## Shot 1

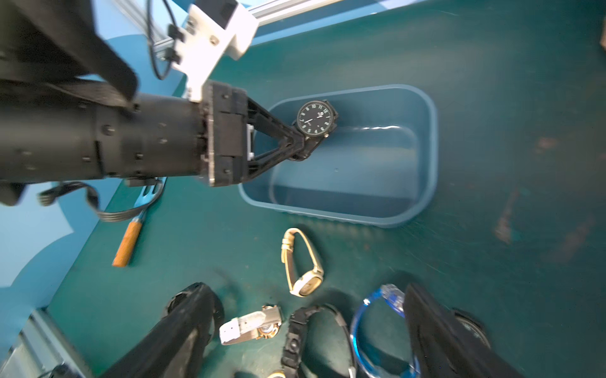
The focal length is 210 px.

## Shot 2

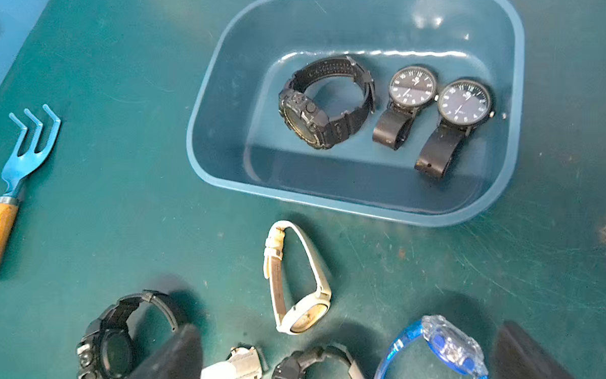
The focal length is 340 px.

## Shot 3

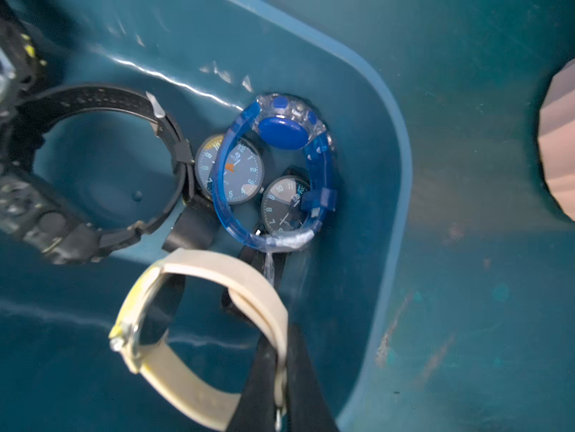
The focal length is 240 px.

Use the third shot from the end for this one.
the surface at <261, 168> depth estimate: 17.3 cm
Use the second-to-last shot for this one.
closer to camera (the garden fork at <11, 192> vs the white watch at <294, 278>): The white watch
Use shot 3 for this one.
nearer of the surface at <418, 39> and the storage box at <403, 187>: The storage box at <403, 187>
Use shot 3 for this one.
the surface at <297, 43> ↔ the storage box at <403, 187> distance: 7.6 cm
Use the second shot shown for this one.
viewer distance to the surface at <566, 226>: 21.7 cm
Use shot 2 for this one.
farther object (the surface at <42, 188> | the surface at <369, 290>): The surface at <42, 188>
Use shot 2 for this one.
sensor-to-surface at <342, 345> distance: 25.4 cm
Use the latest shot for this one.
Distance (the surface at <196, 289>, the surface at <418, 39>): 24.0 cm
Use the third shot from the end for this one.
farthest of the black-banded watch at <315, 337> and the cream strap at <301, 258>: The cream strap
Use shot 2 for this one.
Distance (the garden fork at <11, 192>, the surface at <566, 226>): 58.6 cm
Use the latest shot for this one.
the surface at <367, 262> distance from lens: 12.2 cm
